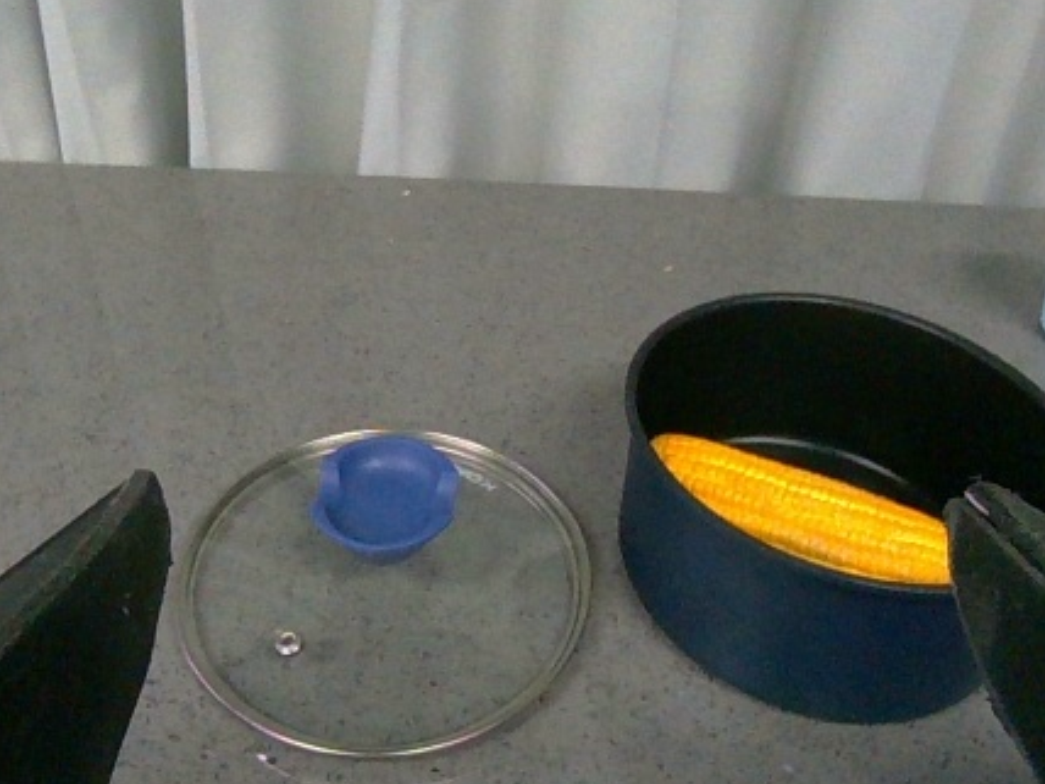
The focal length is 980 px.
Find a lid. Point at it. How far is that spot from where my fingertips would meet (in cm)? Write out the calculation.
Where the fingertips would meet: pixel (545, 512), depth ~ 10.2 cm
Lid: pixel (384, 597), depth ~ 39.7 cm
Ahead = object depth - fingertip depth = 39.7 - 10.2 = 29.5 cm
Right of the fingertips ~ -4.0 cm
Down from the fingertips ~ 9.7 cm
Distance = sqrt(ahead**2 + right**2 + down**2) = sqrt(29.5**2 + (-4.0)**2 + 9.7**2) = 31.3 cm
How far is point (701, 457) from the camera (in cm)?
39.8
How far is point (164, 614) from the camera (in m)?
0.387
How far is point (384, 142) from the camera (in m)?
0.712
